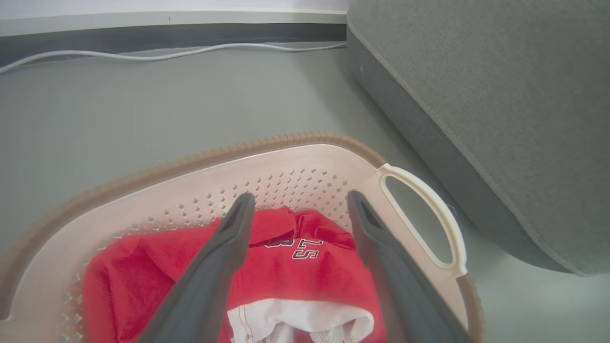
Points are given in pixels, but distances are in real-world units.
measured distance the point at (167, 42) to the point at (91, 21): 12.3 cm
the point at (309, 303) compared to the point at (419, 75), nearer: the point at (309, 303)
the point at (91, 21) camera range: 36.0 cm
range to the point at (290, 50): 57.8 cm
